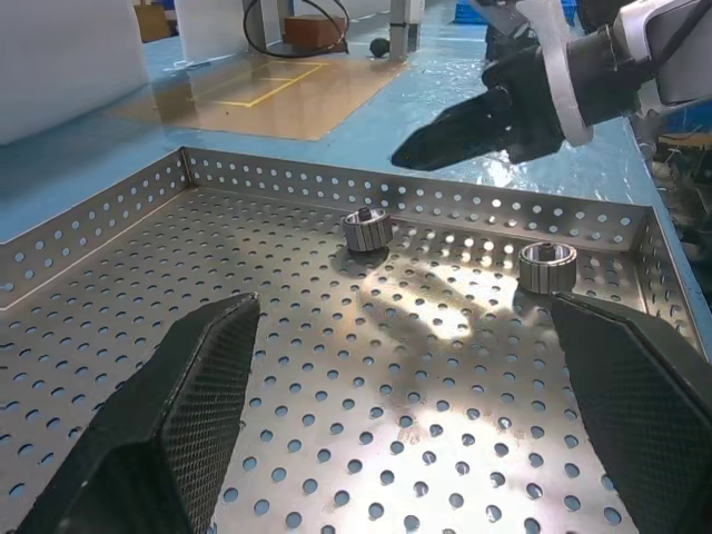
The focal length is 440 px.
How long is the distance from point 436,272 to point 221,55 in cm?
79.7

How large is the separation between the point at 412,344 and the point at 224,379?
0.179m

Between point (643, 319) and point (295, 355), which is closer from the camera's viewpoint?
point (643, 319)

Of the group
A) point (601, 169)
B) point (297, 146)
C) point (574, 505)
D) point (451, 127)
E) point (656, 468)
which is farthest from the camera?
point (297, 146)

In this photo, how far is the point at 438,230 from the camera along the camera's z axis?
0.346m

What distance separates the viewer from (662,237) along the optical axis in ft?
0.869

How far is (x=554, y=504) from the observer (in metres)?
0.172

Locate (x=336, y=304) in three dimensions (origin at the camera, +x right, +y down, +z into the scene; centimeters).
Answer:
(-1.3, 2.2, 27.9)

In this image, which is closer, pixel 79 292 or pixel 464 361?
pixel 464 361

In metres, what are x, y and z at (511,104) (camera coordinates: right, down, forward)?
(0.087, -0.094, 0.245)

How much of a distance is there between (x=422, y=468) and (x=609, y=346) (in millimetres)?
131

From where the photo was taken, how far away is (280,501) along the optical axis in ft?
0.585

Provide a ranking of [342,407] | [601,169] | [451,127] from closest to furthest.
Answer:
[342,407] → [451,127] → [601,169]

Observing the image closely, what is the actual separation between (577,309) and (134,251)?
1.071 feet

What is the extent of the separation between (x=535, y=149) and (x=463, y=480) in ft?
0.612

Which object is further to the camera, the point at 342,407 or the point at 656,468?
the point at 342,407

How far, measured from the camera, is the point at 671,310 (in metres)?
0.234

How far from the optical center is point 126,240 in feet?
1.140

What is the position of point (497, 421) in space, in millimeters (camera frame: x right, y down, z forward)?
(66, 71, 205)

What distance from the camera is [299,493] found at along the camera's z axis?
18.1 cm

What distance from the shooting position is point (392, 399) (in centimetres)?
21.8

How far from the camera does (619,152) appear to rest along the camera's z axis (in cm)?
46.8

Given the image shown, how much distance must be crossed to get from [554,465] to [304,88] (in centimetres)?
66.9
